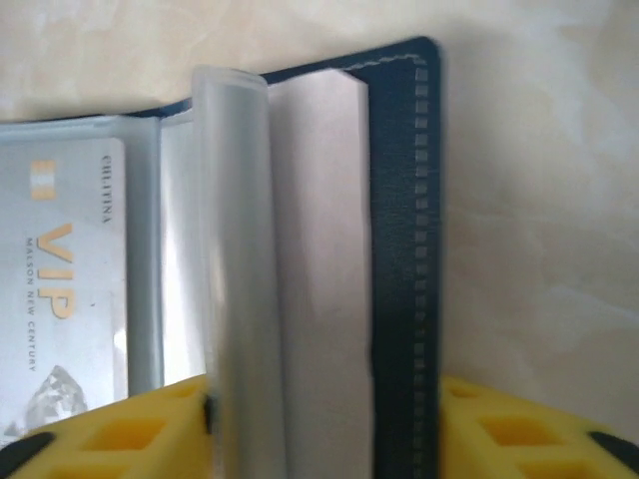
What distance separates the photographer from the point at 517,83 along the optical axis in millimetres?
86

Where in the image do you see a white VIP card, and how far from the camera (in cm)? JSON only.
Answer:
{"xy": [60, 289], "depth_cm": 11.4}

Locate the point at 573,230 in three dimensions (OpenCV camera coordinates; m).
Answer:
(0.054, -0.003, 0.084)

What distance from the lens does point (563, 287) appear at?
0.084 metres

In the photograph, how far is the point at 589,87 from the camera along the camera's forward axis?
8.2 cm

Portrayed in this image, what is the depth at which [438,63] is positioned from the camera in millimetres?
89

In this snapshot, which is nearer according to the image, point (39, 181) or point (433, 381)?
point (433, 381)

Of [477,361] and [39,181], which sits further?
[39,181]

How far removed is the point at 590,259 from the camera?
0.271 ft

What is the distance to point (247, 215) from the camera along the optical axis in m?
0.088

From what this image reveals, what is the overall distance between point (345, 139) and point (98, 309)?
0.084 meters

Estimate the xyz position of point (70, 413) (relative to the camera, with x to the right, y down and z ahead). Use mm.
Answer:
(-71, 49, 111)

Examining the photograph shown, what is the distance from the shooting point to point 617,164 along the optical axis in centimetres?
8.1

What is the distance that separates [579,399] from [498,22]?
0.085 metres

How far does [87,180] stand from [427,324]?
99 mm

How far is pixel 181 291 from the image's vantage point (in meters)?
0.112

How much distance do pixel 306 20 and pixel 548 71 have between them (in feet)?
0.195
